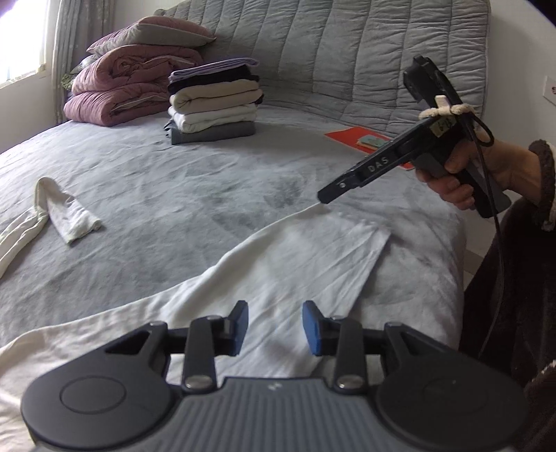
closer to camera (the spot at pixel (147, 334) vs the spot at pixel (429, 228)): the spot at pixel (147, 334)
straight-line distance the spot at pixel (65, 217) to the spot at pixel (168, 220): 16 centimetres
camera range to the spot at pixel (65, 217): 26 centimetres
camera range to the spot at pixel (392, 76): 59 centimetres
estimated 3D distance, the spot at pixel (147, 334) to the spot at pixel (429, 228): 32 centimetres
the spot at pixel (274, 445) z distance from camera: 4 centimetres
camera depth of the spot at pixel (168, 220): 27 centimetres
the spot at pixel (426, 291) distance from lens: 21 centimetres
